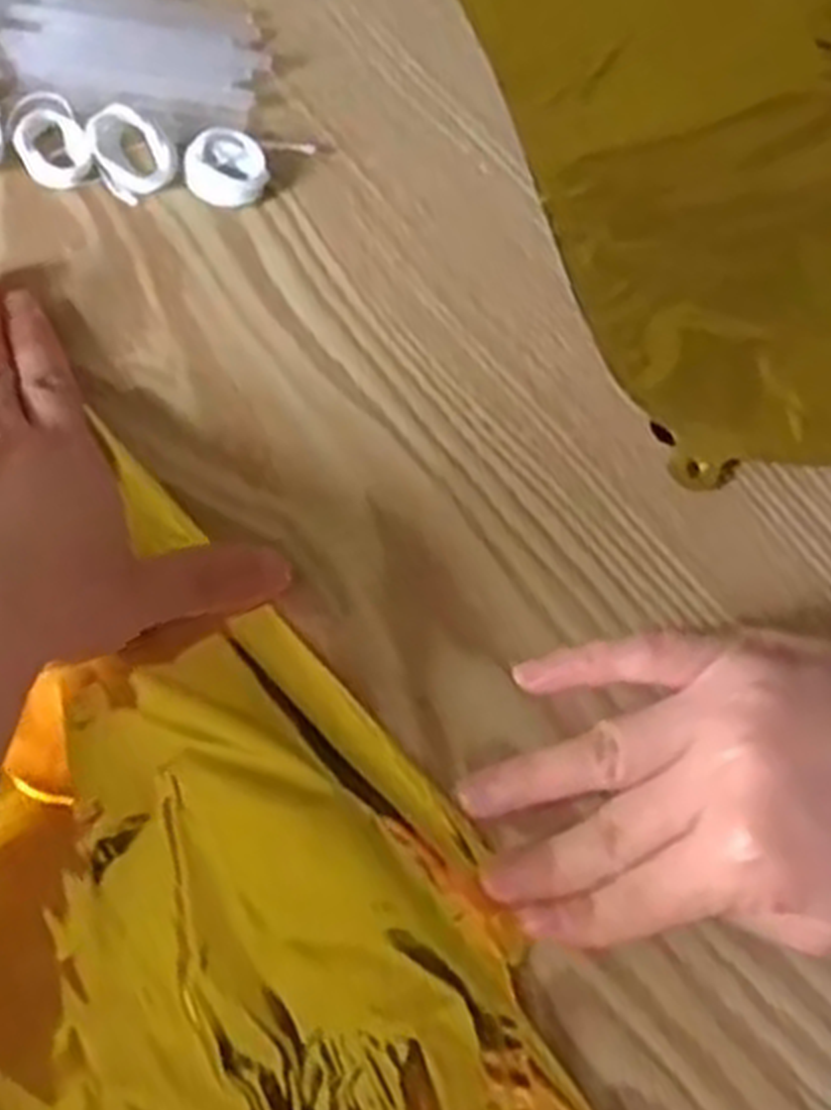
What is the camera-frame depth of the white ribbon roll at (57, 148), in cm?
43.7
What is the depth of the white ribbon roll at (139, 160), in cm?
43.5
